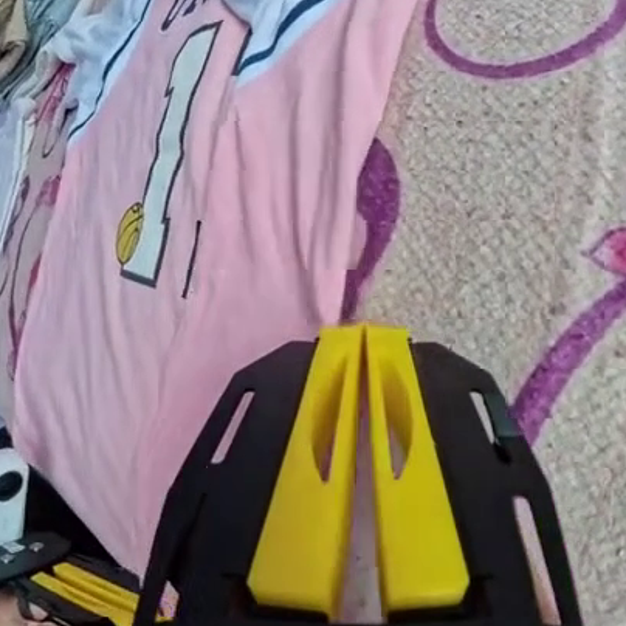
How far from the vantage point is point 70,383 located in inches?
15.42

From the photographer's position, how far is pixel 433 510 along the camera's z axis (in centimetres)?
6.7

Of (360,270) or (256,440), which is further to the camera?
(360,270)

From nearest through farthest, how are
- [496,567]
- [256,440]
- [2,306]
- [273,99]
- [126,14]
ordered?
[496,567] → [256,440] → [273,99] → [126,14] → [2,306]

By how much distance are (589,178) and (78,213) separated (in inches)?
18.78

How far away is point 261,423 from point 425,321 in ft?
0.352

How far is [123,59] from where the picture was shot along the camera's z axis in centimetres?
44.1

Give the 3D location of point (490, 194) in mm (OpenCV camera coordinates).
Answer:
(70, -48, 162)

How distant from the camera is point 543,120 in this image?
0.149 metres

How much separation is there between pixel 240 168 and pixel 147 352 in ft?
0.476

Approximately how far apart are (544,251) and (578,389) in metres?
0.052

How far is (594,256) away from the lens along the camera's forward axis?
0.437 feet

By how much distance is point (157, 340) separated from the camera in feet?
0.975

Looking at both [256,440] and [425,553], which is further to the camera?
[256,440]

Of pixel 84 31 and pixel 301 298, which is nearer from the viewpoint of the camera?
pixel 301 298

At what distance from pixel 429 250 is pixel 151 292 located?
213 mm

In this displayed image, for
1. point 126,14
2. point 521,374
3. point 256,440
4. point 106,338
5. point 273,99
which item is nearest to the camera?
point 256,440

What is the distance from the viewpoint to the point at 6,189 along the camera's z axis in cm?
67.8

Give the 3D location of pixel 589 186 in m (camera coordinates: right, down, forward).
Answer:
(0.100, -0.048, 0.136)

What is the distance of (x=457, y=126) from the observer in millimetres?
174

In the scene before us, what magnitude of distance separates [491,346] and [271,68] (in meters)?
0.208

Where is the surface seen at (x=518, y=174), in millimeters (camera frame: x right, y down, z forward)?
(80, -56, 155)

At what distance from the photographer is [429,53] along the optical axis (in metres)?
0.185
